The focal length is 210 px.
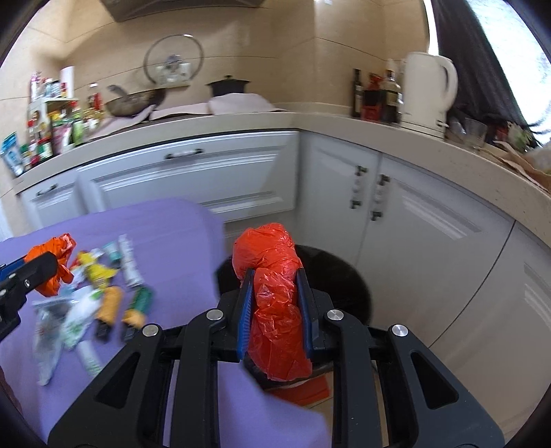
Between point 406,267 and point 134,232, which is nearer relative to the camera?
point 134,232

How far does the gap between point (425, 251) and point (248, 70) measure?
1244 mm

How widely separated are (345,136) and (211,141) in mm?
389

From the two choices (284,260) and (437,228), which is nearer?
(284,260)

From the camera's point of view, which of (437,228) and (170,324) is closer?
(170,324)

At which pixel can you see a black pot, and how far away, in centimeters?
(227, 86), 77.0 centimeters

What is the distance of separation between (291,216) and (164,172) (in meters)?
0.542

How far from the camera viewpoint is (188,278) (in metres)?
0.242

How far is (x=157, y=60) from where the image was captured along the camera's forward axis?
74.5 centimetres

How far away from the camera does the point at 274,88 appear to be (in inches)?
41.86

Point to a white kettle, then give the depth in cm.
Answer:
(427, 90), 39.4 cm

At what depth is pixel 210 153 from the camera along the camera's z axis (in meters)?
0.616

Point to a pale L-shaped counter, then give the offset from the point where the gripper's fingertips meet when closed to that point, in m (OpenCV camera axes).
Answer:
[214, 128], offset (-0.199, -0.335, 0.477)

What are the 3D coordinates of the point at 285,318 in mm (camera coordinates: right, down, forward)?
(4, 44, 91)

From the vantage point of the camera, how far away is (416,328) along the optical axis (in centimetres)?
39.3

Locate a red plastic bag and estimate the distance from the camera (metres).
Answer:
(276, 293), 0.099 metres

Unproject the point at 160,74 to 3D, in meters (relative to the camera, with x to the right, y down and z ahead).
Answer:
(-0.591, -0.755, 0.770)

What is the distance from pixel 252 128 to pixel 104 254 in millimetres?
574

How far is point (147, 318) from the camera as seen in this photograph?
0.183 m

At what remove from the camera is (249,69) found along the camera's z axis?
3.293 ft

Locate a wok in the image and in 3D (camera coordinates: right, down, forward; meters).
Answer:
(134, 102), at (-0.555, -0.470, 0.594)

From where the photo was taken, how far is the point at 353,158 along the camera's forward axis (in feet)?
1.712

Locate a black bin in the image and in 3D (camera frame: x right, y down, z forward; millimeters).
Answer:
(331, 276), at (108, 107, 403)
